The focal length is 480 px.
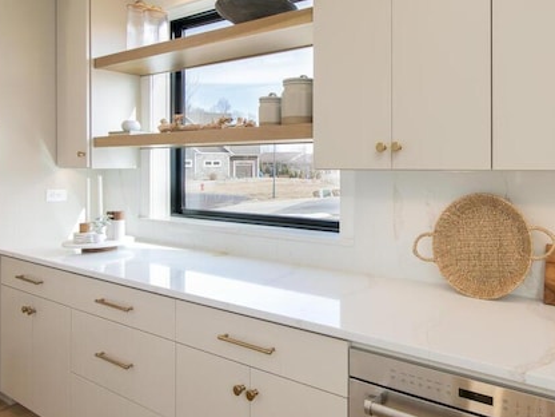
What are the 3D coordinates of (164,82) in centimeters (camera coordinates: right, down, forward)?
(-69, -78, 313)

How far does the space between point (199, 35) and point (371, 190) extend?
1079mm

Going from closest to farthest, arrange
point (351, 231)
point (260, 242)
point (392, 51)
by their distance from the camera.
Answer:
point (392, 51), point (351, 231), point (260, 242)

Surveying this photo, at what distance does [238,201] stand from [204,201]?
30 centimetres

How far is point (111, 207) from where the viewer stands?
10.9ft

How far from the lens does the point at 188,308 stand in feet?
5.82

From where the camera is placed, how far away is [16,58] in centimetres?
292

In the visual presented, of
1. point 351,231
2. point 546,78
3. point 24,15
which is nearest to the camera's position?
point 546,78

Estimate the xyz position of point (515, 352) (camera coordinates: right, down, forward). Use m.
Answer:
(0.59, 0.35, 1.13)

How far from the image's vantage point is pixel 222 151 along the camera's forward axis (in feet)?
9.51

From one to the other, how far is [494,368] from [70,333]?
198 cm

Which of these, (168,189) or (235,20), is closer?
(235,20)

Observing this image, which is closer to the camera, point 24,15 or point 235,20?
point 235,20

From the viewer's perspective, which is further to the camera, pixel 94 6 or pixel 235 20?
pixel 94 6

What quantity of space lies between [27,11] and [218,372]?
2.42 meters

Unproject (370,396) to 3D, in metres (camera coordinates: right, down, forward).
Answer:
(0.25, 0.51, 1.28)

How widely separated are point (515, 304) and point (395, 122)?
74 cm

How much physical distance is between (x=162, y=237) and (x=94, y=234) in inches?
15.1

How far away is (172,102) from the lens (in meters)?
3.14

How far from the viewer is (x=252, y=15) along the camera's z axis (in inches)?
84.7

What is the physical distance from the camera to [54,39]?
3080 mm

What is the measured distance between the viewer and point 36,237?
301 cm

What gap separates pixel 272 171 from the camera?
2.63 metres
